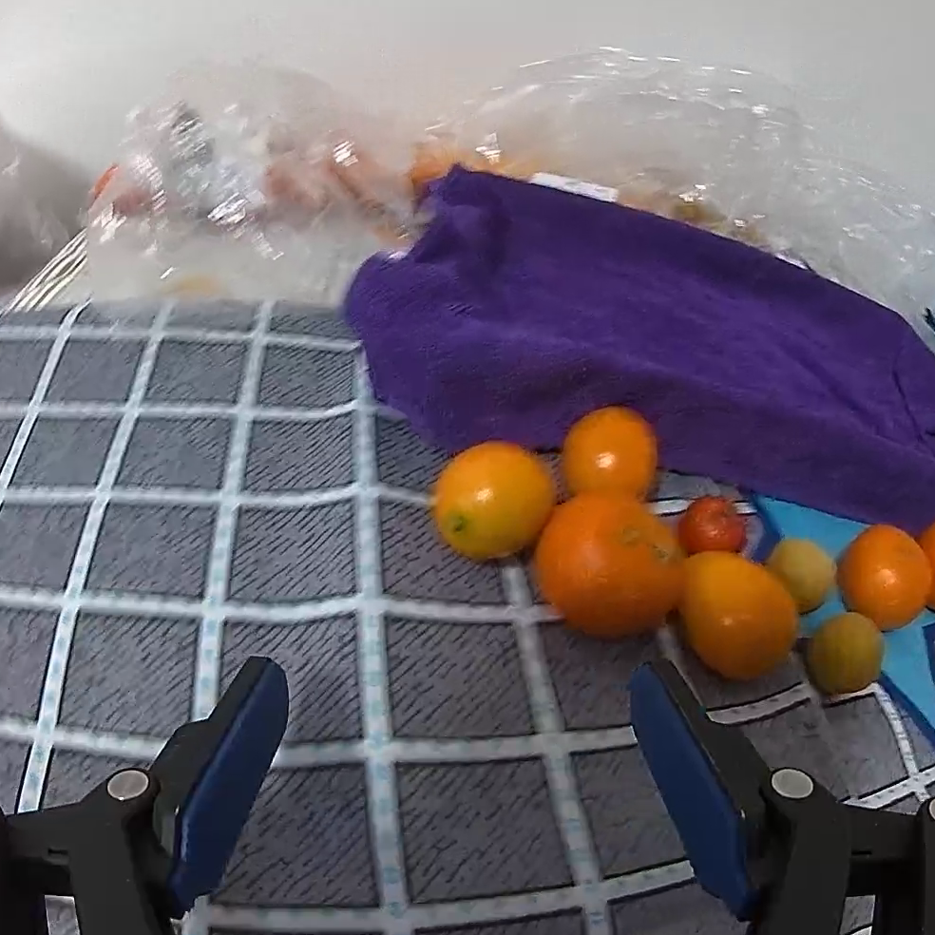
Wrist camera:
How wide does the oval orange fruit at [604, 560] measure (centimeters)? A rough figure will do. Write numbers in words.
four centimetres
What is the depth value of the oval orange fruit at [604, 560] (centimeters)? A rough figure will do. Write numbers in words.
fourteen centimetres
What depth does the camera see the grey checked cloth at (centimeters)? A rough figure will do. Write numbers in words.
fifteen centimetres
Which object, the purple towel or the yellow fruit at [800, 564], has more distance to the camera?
the purple towel
